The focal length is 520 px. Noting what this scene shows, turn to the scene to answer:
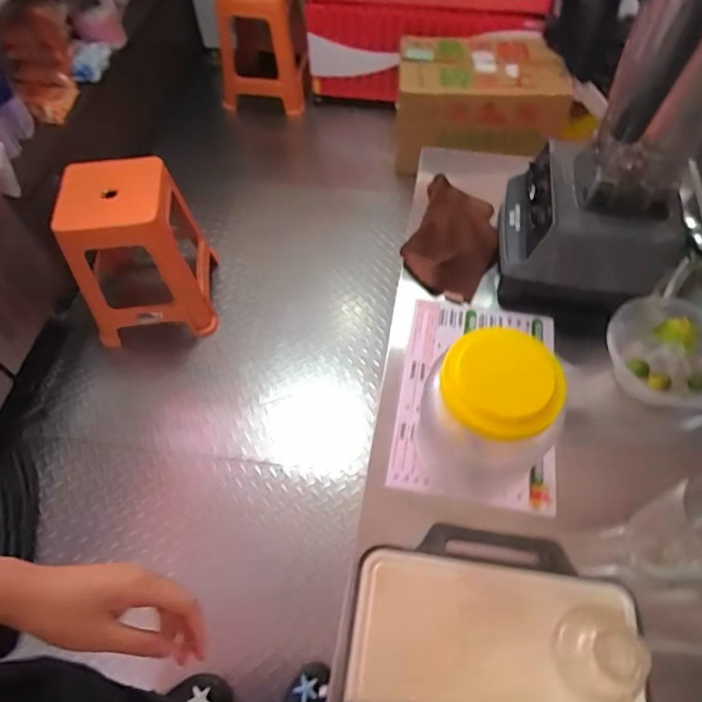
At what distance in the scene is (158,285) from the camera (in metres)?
1.80

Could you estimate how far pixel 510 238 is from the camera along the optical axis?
0.76 m

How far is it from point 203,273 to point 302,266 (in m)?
0.36

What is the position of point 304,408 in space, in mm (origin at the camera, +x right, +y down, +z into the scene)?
(-140, 174, 1561)

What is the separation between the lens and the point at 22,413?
167.2 cm

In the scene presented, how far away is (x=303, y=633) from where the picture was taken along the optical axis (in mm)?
1262

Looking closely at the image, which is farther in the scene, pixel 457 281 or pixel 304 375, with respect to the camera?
pixel 304 375

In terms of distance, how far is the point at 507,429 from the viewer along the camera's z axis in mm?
497

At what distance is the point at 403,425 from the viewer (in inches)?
26.97

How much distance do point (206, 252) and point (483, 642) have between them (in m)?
1.61

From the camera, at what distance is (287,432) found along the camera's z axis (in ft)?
4.98

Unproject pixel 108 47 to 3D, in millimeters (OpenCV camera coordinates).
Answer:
(-811, -1015, 1736)

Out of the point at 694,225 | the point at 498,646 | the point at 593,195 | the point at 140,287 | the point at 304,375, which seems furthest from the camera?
the point at 140,287

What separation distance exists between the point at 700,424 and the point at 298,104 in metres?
2.04

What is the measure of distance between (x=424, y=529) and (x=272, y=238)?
1.50 m

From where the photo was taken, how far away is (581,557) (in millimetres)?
697

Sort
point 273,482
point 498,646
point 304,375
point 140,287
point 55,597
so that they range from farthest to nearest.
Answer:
point 140,287 → point 304,375 → point 273,482 → point 498,646 → point 55,597

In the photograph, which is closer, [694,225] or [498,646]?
[498,646]

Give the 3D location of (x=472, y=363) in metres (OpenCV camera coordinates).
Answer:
(0.123, 0.013, 0.525)

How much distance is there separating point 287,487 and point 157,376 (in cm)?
55.9

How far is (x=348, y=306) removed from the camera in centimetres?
172.6

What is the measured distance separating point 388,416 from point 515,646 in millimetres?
300
